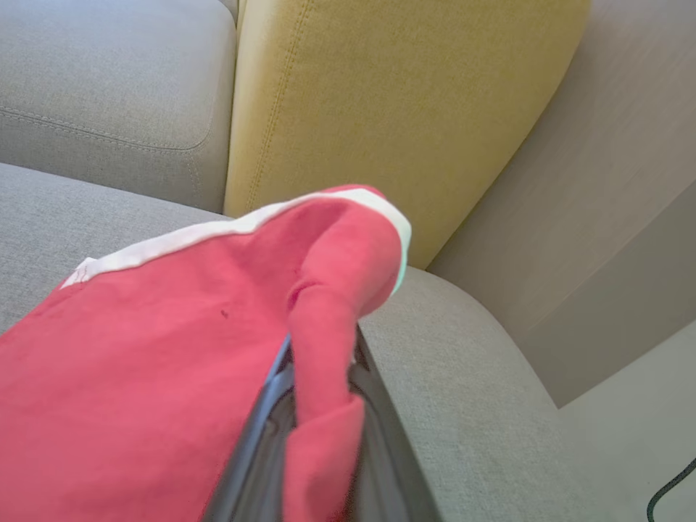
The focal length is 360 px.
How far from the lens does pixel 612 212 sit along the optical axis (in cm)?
35.8

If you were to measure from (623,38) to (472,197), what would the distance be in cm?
20.5

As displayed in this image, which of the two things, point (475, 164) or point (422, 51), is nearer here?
point (422, 51)

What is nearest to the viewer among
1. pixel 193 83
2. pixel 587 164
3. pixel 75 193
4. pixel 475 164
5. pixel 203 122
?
pixel 75 193

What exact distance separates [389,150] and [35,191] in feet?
1.032

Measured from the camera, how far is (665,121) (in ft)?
1.090

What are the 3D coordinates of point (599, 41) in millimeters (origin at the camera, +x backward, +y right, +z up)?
(-401, 264, 230)

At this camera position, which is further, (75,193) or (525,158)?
(525,158)

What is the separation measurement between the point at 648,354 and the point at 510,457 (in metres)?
0.441

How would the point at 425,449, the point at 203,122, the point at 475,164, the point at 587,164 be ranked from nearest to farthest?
the point at 425,449 → the point at 587,164 → the point at 475,164 → the point at 203,122

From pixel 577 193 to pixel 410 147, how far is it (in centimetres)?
17.9

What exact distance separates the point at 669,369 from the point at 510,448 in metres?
0.425

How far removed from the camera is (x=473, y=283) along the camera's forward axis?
19.33 inches

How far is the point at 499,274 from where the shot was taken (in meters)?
0.457

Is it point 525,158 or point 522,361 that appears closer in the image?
point 522,361

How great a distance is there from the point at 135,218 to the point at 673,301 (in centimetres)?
57.5

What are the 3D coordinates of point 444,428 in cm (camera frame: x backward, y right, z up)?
(-21.5, 5.9, -10.2)

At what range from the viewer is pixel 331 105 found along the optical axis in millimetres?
357

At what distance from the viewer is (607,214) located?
0.362 meters

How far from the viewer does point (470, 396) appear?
25.1 cm

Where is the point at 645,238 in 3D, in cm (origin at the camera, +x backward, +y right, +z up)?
(-34.3, 27.2, 2.0)

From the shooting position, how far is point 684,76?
0.324 metres

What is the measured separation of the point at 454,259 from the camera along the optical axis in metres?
0.525
